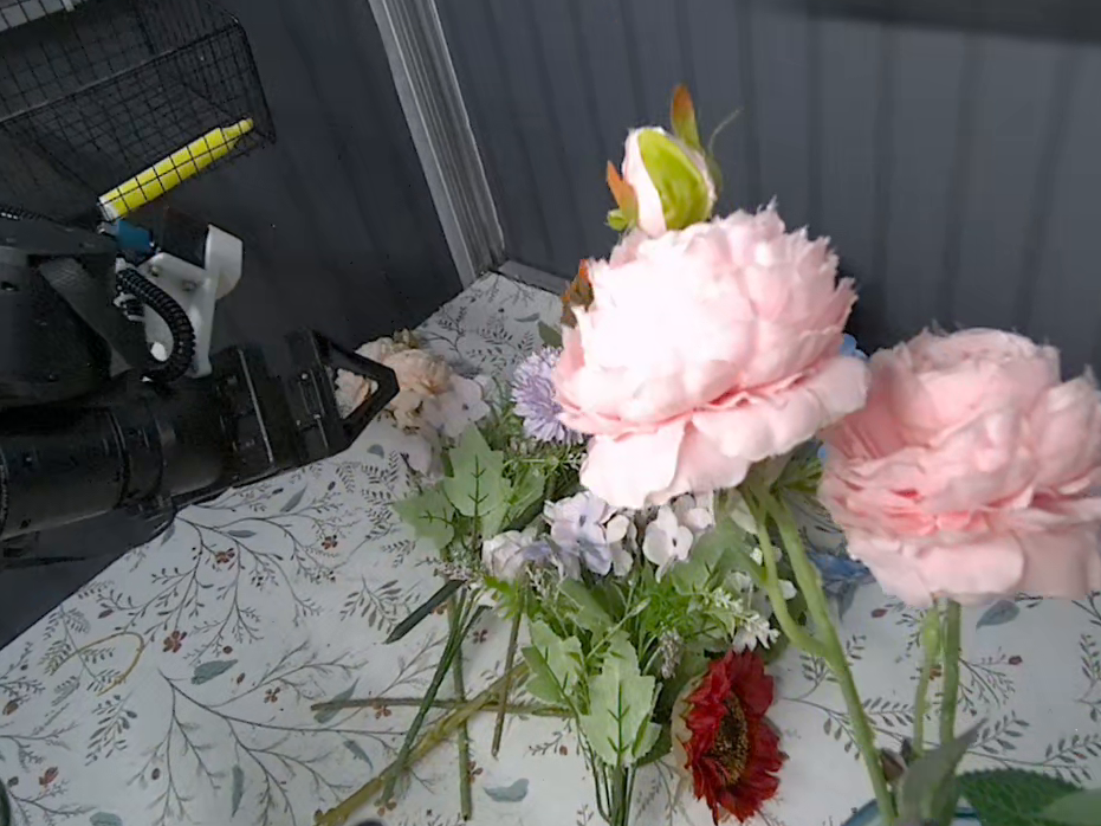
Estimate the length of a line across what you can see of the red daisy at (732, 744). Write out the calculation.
True size: about 8.5 cm
Endpoints: (720, 658), (743, 819)
Apparent size = sqrt((743 - 720)^2 + (819 - 658)^2) = 163 px
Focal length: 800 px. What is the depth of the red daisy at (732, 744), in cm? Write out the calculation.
Depth = focal length * true size / apparent size = 800 * 8.5 / 163 = 41.7 cm
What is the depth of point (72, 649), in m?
0.61
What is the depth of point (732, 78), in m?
0.62
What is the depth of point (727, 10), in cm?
59.2
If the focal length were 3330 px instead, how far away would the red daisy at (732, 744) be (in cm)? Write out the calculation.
Depth = focal length * true size / apparent size = 3330 * 8.5 / 163 = 173.7 cm
